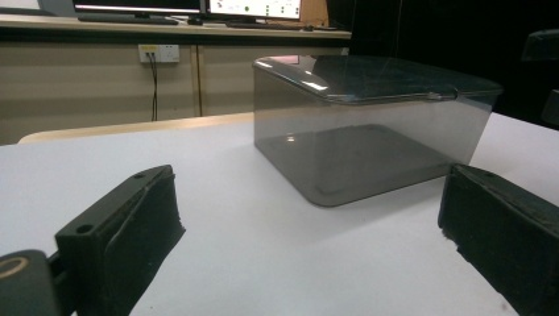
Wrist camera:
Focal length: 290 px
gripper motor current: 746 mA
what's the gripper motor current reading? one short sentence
the gripper motor current is 746 mA.
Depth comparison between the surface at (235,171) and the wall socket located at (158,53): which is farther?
the wall socket located at (158,53)
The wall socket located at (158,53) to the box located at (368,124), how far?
around 129.4 centimeters
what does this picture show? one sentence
it's a gripper's view of a tinted transparent box on a table, with screens and a wall outlet in the background.
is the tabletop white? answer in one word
yes
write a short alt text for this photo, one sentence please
a see-through grey box with a dark lid sits on a table between two dark gripper fingers.
